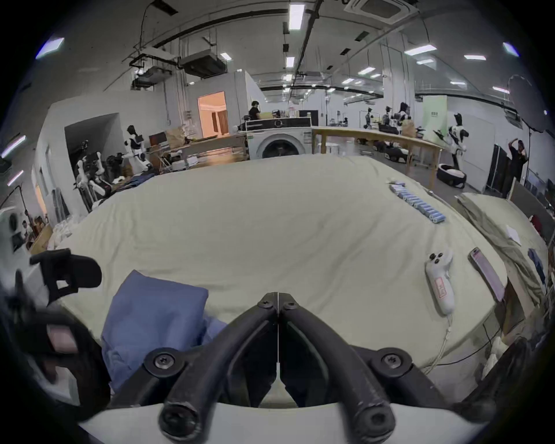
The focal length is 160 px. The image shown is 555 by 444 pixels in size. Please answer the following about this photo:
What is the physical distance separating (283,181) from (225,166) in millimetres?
547

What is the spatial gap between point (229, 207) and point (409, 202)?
589 mm

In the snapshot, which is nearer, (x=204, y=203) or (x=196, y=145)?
(x=204, y=203)

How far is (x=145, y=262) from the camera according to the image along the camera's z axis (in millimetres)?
295

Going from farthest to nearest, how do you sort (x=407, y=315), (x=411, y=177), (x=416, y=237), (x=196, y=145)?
1. (x=411, y=177)
2. (x=196, y=145)
3. (x=416, y=237)
4. (x=407, y=315)

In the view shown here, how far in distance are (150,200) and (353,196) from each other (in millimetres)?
850

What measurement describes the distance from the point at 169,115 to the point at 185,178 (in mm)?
5978

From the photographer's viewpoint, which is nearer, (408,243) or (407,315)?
(407,315)

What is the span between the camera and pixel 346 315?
0.19 metres

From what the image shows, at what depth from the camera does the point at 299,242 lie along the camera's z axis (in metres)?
0.33

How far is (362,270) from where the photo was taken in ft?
0.83

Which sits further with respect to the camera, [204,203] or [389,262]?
[204,203]

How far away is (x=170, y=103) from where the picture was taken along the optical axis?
4010 mm

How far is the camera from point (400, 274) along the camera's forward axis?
227 millimetres

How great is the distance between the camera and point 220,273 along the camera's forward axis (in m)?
0.28

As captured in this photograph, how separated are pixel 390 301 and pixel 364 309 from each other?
4.6cm

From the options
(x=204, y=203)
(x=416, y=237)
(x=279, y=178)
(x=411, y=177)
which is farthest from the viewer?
(x=411, y=177)

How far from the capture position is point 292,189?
554 mm

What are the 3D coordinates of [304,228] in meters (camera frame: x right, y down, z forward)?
(0.061, 0.014, 0.366)

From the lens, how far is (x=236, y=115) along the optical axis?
5.15m

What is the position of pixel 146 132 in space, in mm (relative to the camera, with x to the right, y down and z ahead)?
(-4196, -2892, 3645)

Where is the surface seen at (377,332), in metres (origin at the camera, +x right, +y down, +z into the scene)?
(0.133, 0.147, 0.159)

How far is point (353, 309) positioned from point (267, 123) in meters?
1.47
